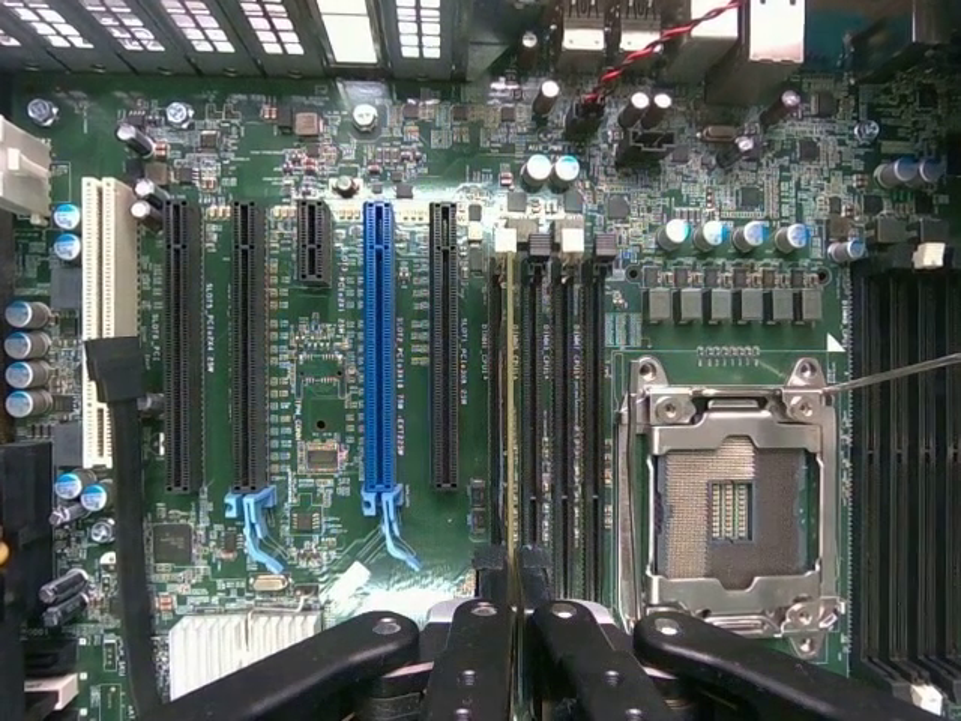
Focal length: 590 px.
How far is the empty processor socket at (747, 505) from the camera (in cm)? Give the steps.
Real size: about 6.7 cm
Edges: (648, 507), (836, 505)
Apparent size = sqrt((836 - 648)^2 + (507 - 505)^2) = 188 px
Distance = focal length * real size / apparent size = 590 * 6.7 / 188 = 21.0 cm
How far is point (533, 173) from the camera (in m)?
0.189
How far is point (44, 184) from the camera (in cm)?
18.2
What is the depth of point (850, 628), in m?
0.204
